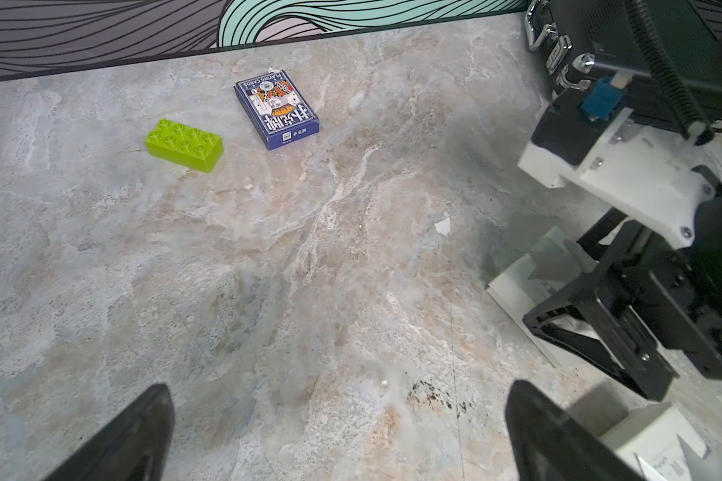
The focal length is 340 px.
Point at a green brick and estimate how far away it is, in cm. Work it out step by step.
Location: (181, 143)
Endpoints: (148, 134), (219, 156)
Span in pixels = sqrt((219 - 148)^2 + (156 - 134)^2) = 74 px
Real span: about 7.0 cm
Distance = focal length * real span / span in pixels = 340 * 7.0 / 74 = 32.2 cm
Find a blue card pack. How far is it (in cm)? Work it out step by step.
Location: (283, 119)
Endpoints: (252, 121), (300, 94)
Span in pixels = sqrt((300 - 252)^2 + (121 - 94)^2) = 55 px
Real span: about 6.2 cm
Distance = focal length * real span / span in pixels = 340 * 6.2 / 55 = 38.3 cm
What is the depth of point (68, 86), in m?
0.38
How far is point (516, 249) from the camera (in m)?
0.31
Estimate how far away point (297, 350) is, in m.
0.25
